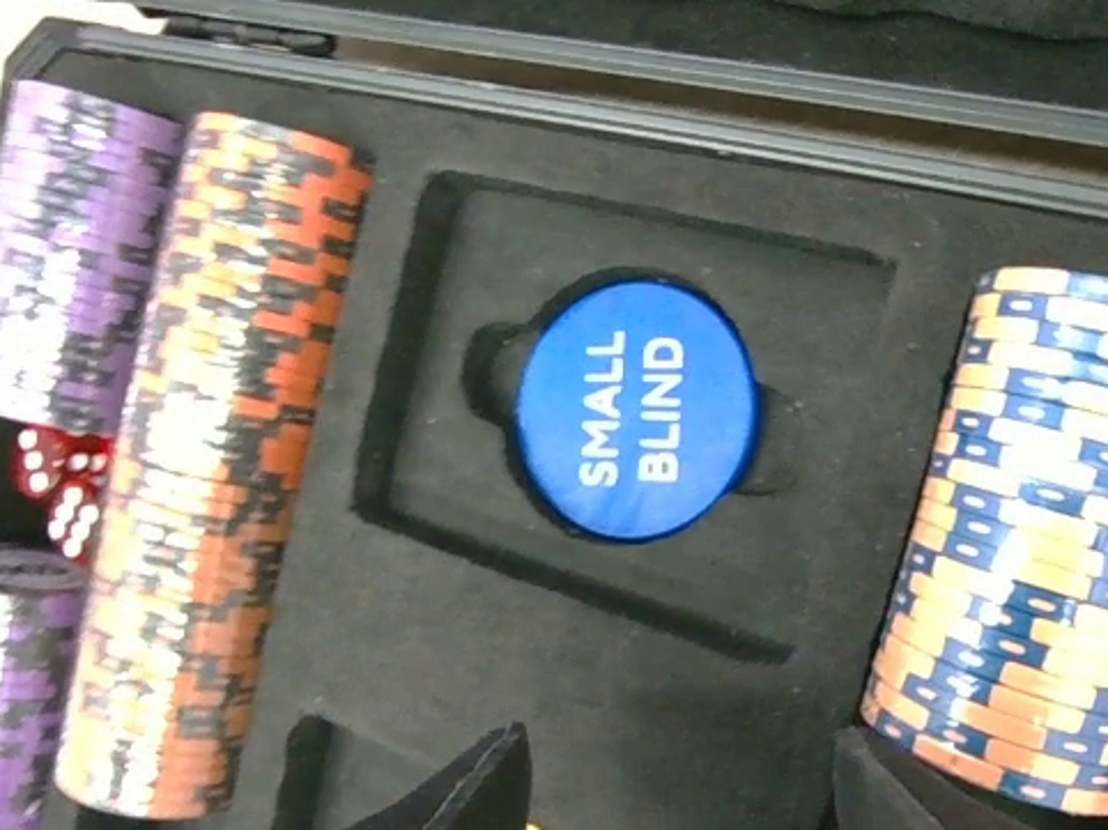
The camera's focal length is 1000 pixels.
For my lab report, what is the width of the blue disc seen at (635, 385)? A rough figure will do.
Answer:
0.05 m
